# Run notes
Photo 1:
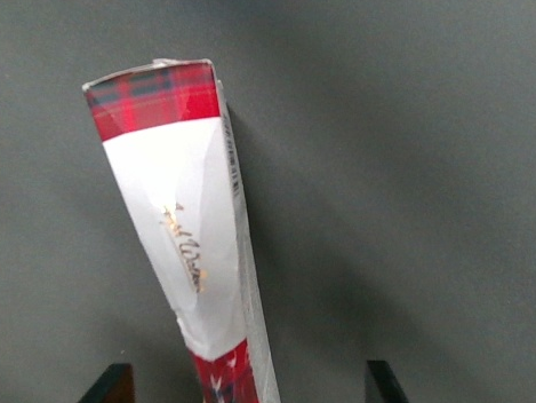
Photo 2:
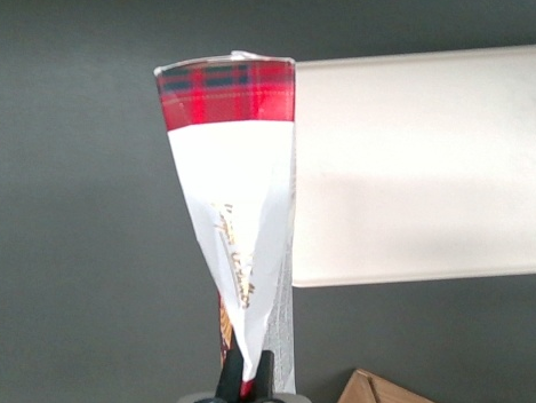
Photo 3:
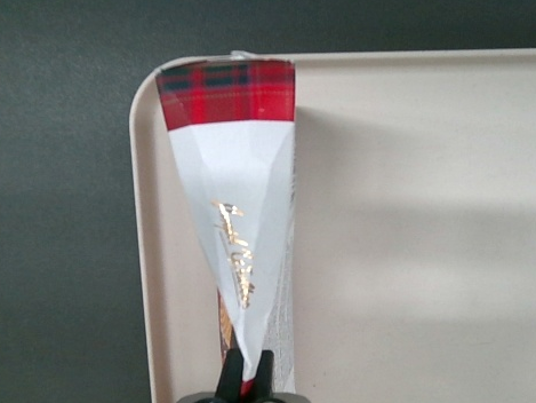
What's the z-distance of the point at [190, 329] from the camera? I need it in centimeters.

25.6 centimeters

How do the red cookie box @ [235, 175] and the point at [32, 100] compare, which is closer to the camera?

The red cookie box @ [235, 175]

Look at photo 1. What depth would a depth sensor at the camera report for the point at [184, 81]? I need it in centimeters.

14.4 centimeters

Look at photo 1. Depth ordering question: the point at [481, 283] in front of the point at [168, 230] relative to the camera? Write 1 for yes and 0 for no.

0

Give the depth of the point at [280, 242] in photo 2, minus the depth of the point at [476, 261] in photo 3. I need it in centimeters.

-10.6 centimeters

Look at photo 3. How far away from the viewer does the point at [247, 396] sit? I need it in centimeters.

12.4 centimeters

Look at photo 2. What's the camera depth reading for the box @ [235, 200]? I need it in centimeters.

13.7 centimeters

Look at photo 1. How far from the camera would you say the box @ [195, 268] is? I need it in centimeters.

13.8 centimeters

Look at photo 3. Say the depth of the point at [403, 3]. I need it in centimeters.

23.4 centimeters

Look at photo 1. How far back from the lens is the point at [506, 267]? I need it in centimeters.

25.2 centimeters

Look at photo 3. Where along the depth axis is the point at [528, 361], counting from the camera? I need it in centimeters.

25.1 centimeters

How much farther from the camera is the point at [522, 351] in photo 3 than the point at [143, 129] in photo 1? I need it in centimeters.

11.1 centimeters

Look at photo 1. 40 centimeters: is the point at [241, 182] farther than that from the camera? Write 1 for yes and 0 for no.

0

